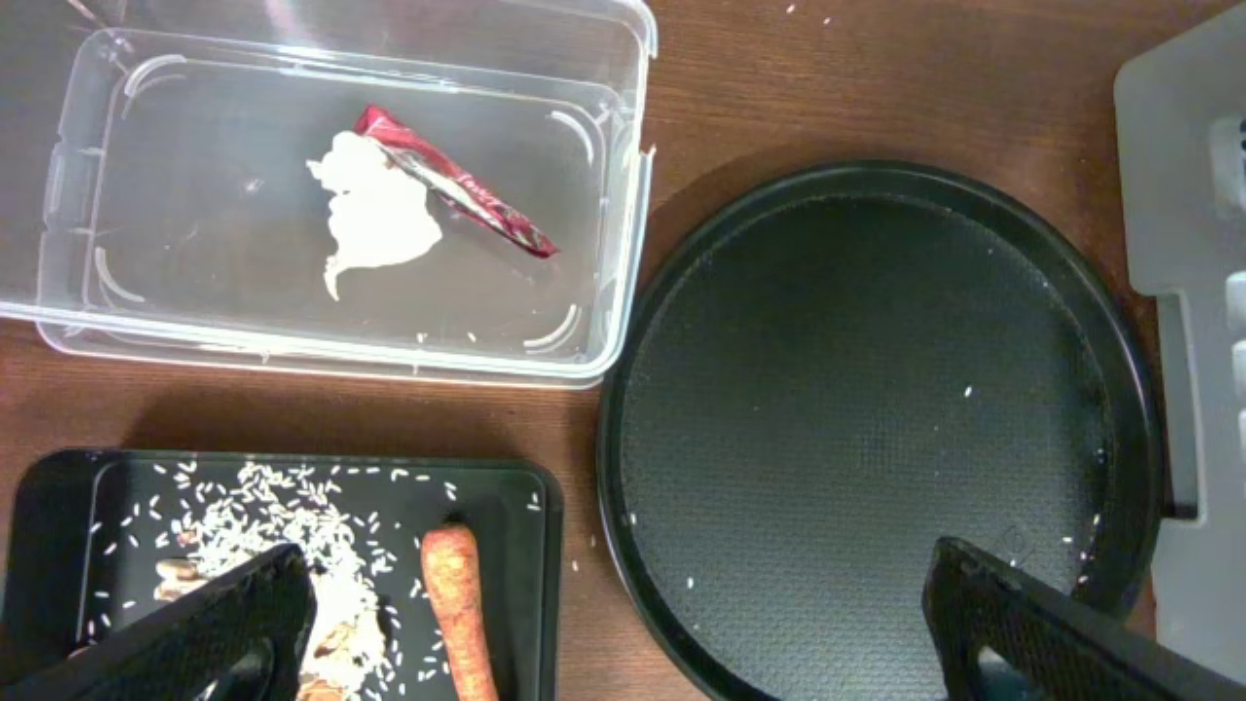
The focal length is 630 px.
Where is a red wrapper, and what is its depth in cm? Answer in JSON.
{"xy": [417, 156], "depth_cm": 35.2}
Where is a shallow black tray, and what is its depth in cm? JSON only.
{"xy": [84, 487], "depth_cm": 33.8}
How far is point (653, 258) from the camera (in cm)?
39.9
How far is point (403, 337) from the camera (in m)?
0.37
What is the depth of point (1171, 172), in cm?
41.1
